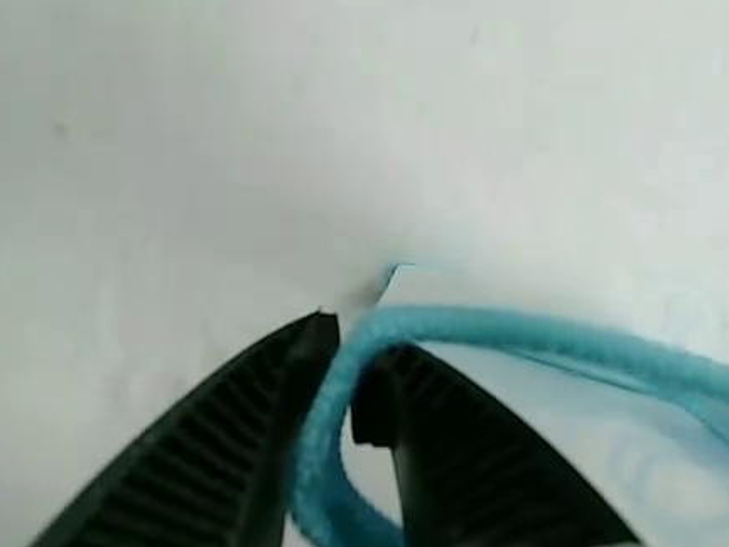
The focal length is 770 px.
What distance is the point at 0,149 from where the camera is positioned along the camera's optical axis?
10.48 inches

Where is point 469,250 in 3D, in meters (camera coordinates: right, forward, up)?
(0.039, 0.279, 0.008)

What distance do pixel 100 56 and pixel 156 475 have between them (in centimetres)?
20.9

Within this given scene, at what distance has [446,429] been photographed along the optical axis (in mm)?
103

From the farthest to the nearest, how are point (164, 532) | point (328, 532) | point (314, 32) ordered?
point (314, 32) > point (328, 532) > point (164, 532)

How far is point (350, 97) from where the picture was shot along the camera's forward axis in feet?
0.893

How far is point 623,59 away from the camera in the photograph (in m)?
0.277

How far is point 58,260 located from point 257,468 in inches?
7.79

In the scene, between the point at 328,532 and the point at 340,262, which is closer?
the point at 328,532

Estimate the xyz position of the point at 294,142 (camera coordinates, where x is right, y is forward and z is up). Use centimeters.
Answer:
(-2.5, 27.2, 4.7)

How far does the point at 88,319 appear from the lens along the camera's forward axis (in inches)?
10.72

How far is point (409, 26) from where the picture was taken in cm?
27.2

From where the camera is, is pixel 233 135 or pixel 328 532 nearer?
pixel 328 532

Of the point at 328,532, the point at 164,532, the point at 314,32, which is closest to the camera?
the point at 164,532

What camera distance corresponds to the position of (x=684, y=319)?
11.26 inches

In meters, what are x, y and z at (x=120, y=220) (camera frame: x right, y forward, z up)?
(-0.086, 0.270, 0.019)

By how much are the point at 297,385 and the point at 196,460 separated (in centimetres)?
2.4

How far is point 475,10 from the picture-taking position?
27.3 centimetres

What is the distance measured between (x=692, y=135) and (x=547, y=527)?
233 millimetres

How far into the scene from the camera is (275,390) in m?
0.114

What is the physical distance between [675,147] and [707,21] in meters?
0.048

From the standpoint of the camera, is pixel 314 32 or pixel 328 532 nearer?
pixel 328 532

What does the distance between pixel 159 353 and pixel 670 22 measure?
0.724 feet
